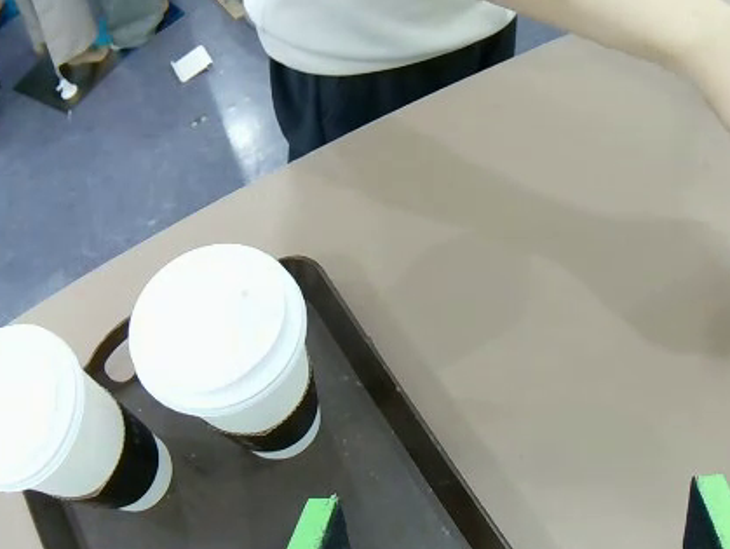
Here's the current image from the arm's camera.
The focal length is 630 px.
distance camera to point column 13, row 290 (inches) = 61.5
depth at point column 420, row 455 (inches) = 16.4
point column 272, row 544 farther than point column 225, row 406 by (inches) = 4.3
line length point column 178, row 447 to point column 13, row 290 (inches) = 55.1
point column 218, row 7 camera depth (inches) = 78.8
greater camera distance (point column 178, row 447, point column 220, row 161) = point column 220, row 161
